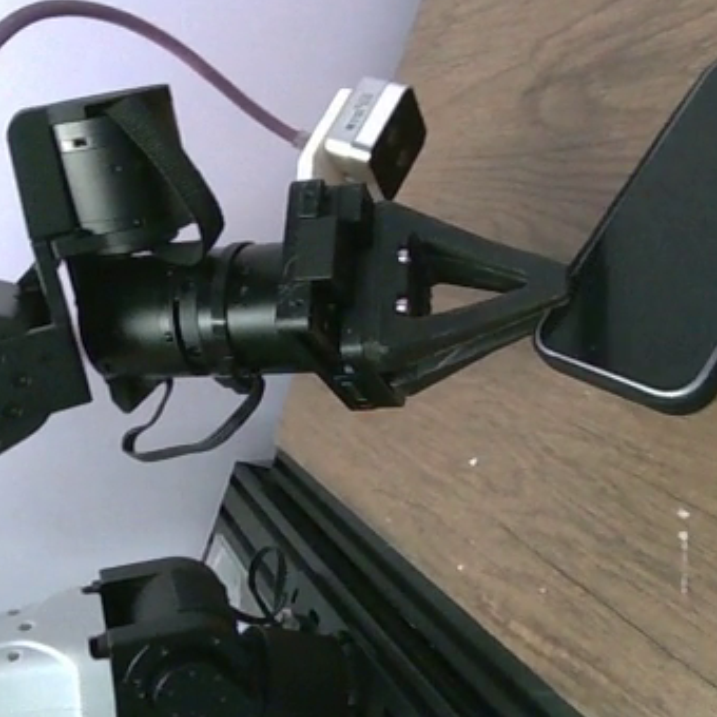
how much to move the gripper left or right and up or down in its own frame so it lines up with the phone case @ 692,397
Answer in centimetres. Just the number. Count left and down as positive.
(-11.3, 5.8)

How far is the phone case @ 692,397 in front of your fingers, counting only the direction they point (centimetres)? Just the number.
15.9

